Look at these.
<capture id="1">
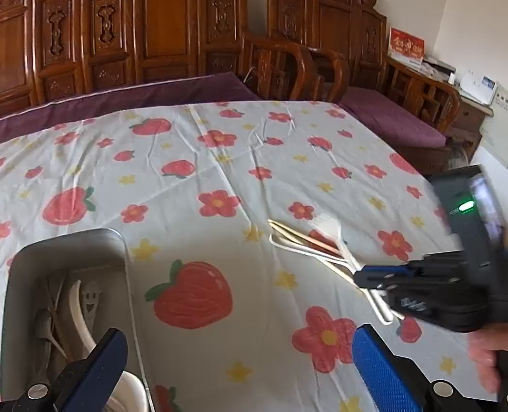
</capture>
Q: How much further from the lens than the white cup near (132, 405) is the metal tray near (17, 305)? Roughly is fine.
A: Roughly 26 millimetres.
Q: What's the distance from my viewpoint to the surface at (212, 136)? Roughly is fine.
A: Roughly 516 millimetres.
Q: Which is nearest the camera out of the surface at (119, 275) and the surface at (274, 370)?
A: The surface at (274, 370).
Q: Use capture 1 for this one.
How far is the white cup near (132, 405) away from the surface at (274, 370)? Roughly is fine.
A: Roughly 123 millimetres.
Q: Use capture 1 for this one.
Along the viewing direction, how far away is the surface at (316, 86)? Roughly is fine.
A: Roughly 933 millimetres.
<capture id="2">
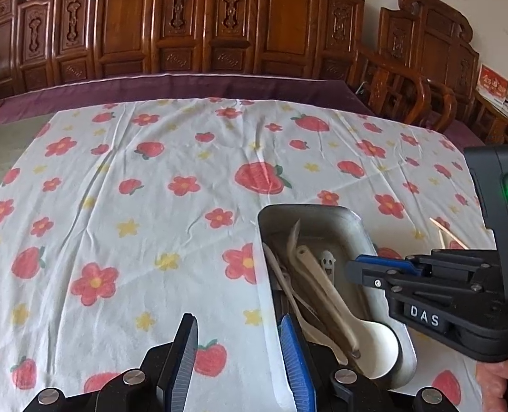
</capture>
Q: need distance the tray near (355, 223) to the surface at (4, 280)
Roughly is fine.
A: Roughly 429 millimetres.
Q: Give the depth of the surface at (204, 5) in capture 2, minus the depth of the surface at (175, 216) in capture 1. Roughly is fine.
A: 670 millimetres.
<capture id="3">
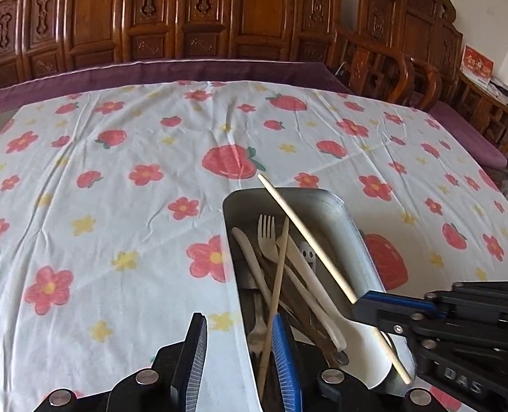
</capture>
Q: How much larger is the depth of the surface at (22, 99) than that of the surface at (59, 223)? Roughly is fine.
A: Roughly 496 millimetres.
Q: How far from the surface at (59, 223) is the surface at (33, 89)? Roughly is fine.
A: Roughly 964 millimetres.
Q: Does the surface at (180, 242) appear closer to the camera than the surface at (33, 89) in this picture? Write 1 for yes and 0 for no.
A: 1
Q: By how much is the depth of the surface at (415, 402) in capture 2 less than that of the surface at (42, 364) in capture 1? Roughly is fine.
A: 123 millimetres.
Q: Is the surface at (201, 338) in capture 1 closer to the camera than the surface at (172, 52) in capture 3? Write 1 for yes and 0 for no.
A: 1
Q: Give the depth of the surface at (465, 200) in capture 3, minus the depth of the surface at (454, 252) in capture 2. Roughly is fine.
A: 245 millimetres.
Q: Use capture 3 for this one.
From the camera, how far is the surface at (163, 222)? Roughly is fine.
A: Roughly 302 millimetres.
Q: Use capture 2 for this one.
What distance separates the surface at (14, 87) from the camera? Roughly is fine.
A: Roughly 1002 millimetres.
